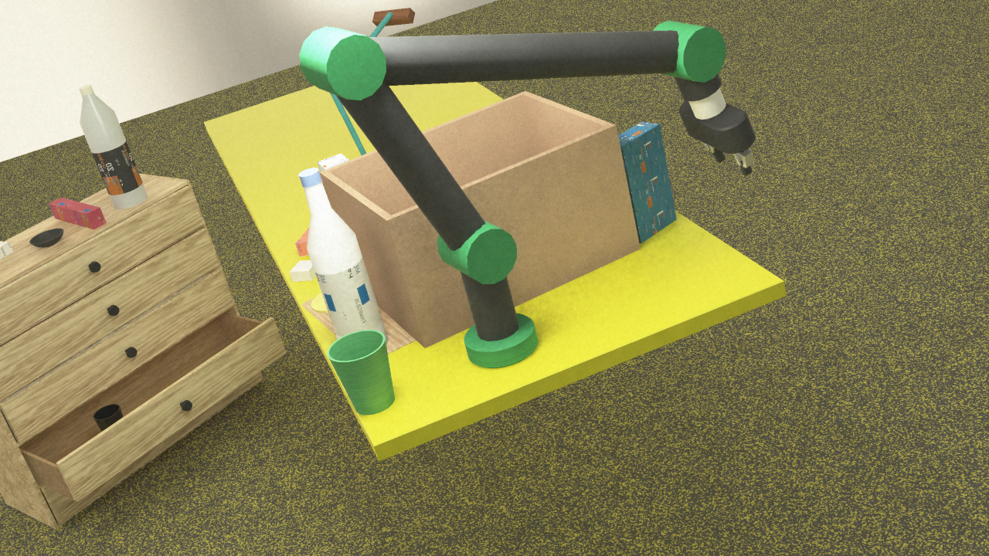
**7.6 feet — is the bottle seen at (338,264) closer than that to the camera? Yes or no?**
yes

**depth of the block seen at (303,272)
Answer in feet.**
around 7.0 feet

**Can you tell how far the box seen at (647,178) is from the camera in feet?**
around 6.4 feet

